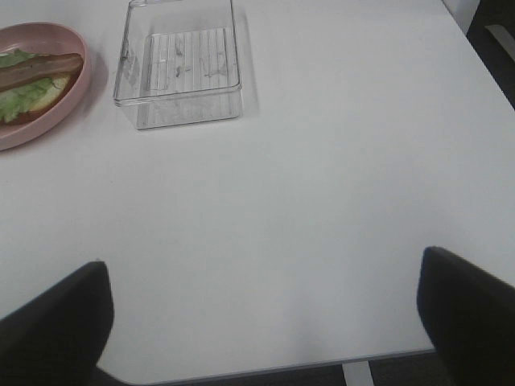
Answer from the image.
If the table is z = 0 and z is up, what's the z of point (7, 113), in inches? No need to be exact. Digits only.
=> 1
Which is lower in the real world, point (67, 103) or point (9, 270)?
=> point (9, 270)
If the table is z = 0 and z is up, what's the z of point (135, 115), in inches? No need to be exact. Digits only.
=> 1
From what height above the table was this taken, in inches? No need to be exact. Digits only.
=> 13
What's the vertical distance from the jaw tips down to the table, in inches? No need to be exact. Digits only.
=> 8
